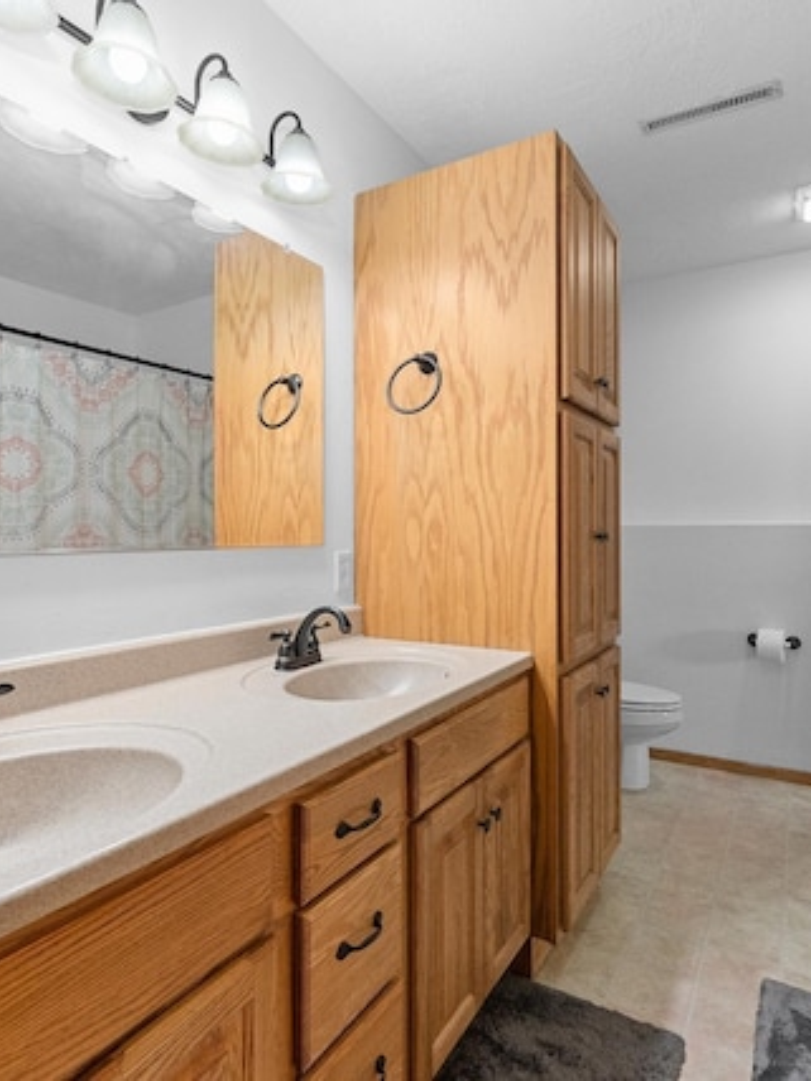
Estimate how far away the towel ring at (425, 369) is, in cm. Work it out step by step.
Edge pixels: (414, 353), (414, 415)
Real size ~ 16.8 cm
Size in pixels = 415 - 353 = 62 px
Focal length ~ 660 px
Distance from the camera = focal length * real size / size in pixels = 660 * 16.8 / 62 = 178.8 cm
